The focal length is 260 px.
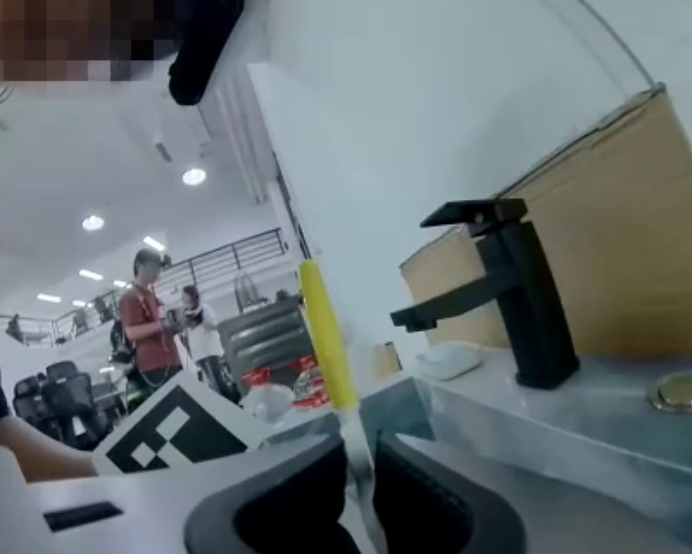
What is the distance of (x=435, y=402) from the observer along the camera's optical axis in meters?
0.319

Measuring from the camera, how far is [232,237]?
6.048 m

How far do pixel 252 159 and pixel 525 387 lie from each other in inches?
250.03

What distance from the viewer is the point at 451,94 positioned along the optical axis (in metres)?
0.354

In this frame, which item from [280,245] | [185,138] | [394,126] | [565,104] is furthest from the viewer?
[280,245]

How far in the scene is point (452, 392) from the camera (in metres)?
0.260

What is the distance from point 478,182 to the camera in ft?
1.202

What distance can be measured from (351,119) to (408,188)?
34.2 centimetres

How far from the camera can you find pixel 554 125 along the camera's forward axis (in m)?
0.221

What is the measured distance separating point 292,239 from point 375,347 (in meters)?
5.069

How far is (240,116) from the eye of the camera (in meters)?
4.319

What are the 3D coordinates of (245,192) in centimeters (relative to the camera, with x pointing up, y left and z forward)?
(208.2, 243.7, 610.4)

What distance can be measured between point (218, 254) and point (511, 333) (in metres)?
6.753

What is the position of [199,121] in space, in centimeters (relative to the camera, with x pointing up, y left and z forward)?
(296.6, 277.1, 428.9)

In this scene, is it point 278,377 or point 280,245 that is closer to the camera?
point 278,377

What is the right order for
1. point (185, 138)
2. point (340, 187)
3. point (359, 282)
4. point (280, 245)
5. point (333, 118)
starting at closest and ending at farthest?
1. point (333, 118)
2. point (340, 187)
3. point (359, 282)
4. point (185, 138)
5. point (280, 245)

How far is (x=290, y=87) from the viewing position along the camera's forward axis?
4.156ft

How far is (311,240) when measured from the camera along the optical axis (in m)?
2.279

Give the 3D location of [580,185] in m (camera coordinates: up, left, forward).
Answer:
(0.095, -0.220, 0.188)

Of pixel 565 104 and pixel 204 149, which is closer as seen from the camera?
pixel 565 104

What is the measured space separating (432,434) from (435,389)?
13.2 centimetres

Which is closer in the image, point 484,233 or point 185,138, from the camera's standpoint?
point 484,233

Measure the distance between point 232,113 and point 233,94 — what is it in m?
0.419
